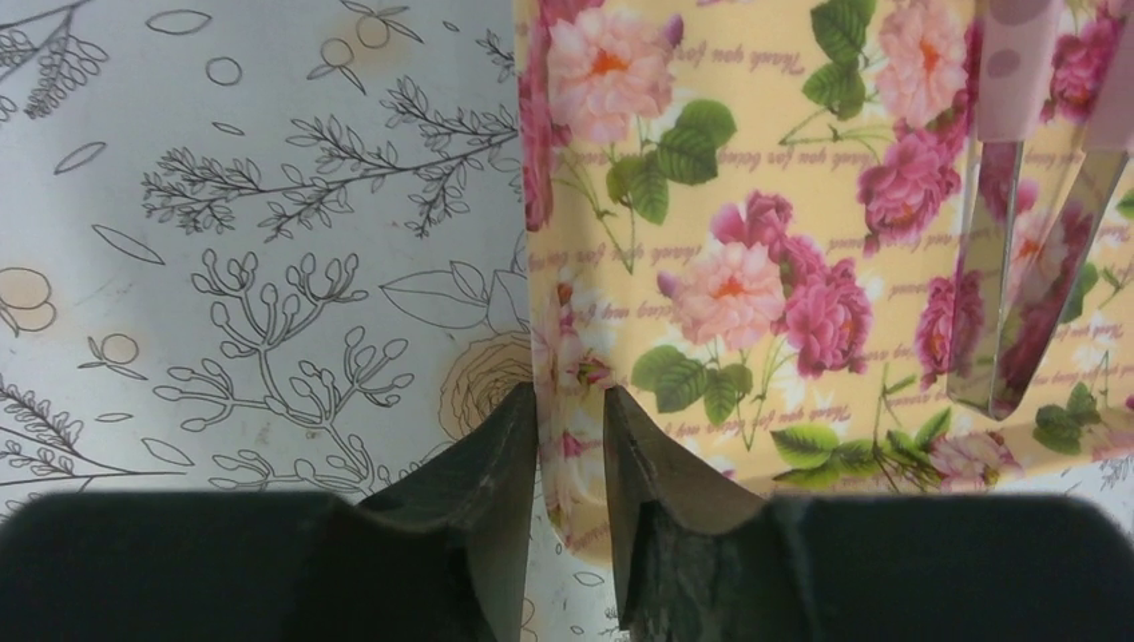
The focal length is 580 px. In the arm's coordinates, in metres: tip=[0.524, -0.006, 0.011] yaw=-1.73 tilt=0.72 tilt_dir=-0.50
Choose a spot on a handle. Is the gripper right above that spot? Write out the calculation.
Handle: pixel (1018, 63)
Where the gripper would land: (567, 396)
Error right in the picture ≈ 0.123 m
Error up in the picture ≈ 0.086 m
Picture right, in the arm's axes = (cos(yaw), sin(yaw)) = (cos(-1.73), sin(-1.73)) = (-0.159, -0.987)
Picture up, in the arm's axes = (-sin(yaw), cos(yaw)) = (0.987, -0.159)
Move = error right · picture right + error up · picture up = 0.123 · (-0.159, -0.987) + 0.086 · (0.987, -0.159) = (0.065, -0.135) m
New position = tip + move = (0.524, -0.006) + (0.065, -0.135) = (0.589, -0.141) m
Length of the move = √(0.065² + (-0.135)²) = 0.150 m
Lined up (within 0.02 m)? 0.150 ≥ 0.02, so no
